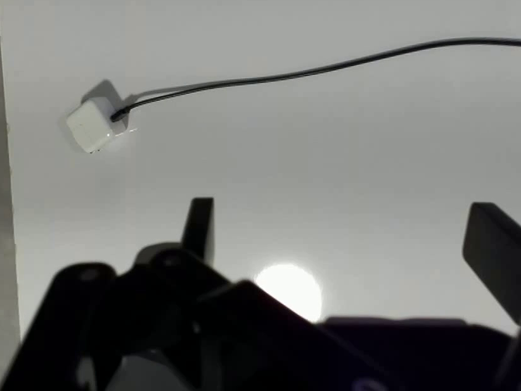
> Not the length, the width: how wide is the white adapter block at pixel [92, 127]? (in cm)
5.0 centimetres
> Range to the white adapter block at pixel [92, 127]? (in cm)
46.9 centimetres
